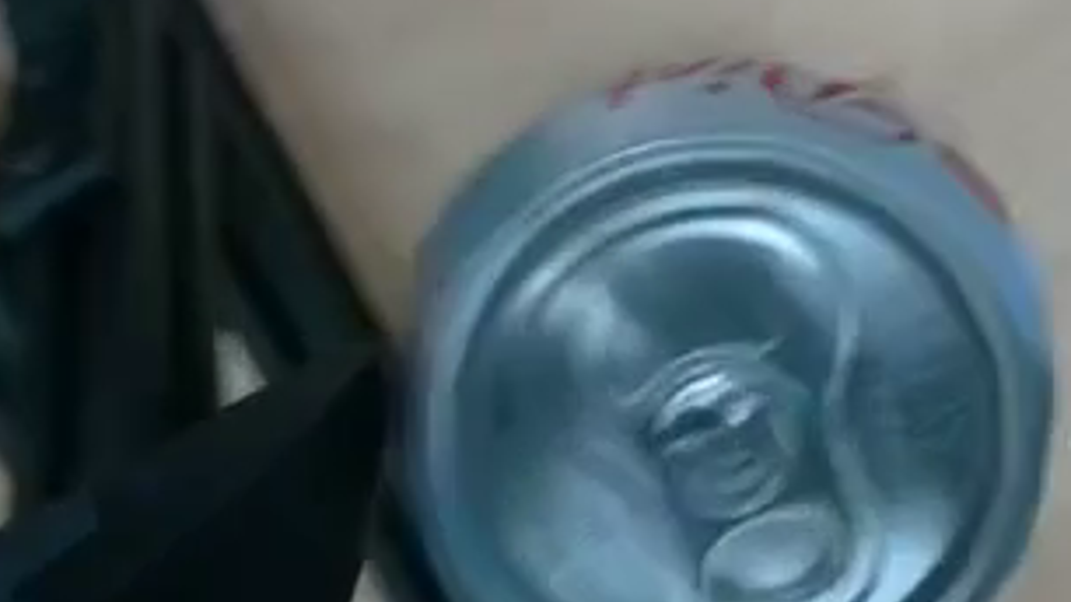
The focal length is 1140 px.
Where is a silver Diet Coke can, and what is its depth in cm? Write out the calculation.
Position in the image: (733, 379)
Endpoints: (418, 372), (1049, 425)
Size in the image = sqrt((1049 - 418)^2 + (425 - 372)^2) = 633 px
Actual size: about 6.2 cm
Depth = focal length * actual size / size in the image = 1140 * 6.2 / 633 = 11.2 cm
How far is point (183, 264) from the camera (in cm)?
17.8
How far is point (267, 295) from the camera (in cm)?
21.9
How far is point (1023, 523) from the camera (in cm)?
11.3
